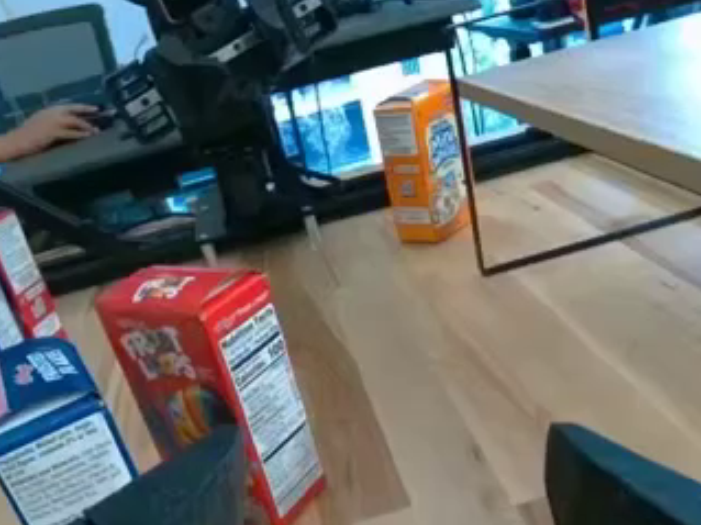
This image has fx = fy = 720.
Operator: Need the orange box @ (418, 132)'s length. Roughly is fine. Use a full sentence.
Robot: A ruler laid along the orange box @ (418, 132) would read about 5 inches.
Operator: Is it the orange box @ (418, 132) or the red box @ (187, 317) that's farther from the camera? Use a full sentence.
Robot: Comparing the red box @ (187, 317) and the orange box @ (418, 132), the more distant object is the orange box.
